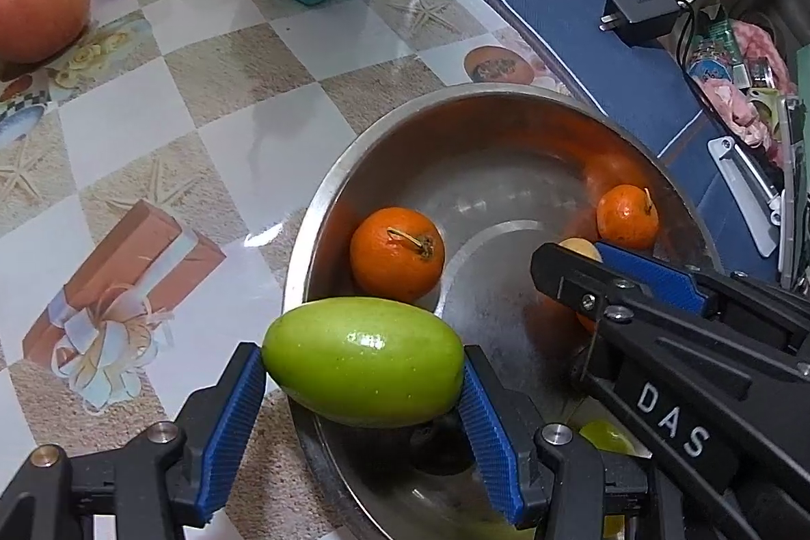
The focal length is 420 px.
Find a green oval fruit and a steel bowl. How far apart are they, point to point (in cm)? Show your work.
Green oval fruit: pixel (353, 359), depth: about 9.7 cm
Steel bowl: pixel (508, 168), depth: about 20.4 cm
Gap in the image plane: about 10.3 cm
Depth gap = 20.4 - 9.7 = 10.7 cm
Straight-line distance = sqrt(gap in the image plane^2 + depth gap^2) = sqrt(10.3^2 + 10.7^2) = 14.9 cm
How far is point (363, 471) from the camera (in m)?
0.129
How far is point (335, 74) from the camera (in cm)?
21.4
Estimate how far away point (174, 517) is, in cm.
5.6
